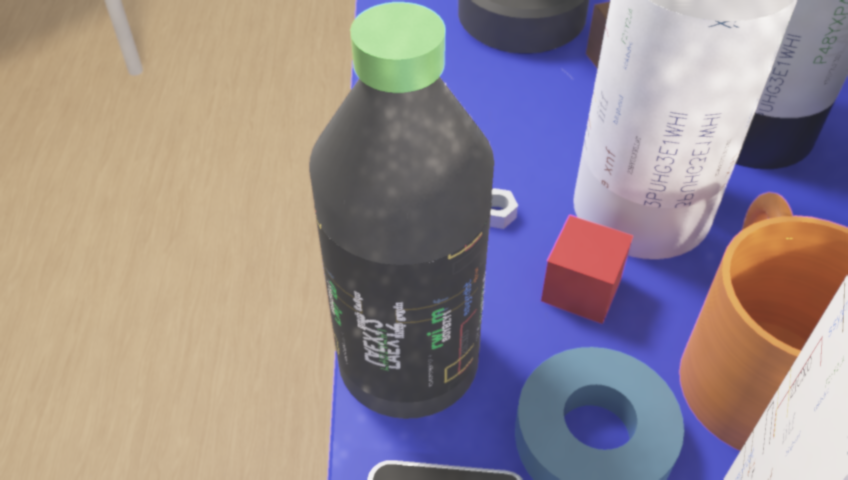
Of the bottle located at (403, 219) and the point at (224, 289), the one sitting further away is the point at (224, 289).
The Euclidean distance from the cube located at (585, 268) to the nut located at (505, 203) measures 81 mm.
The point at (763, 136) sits 480 mm from the camera.
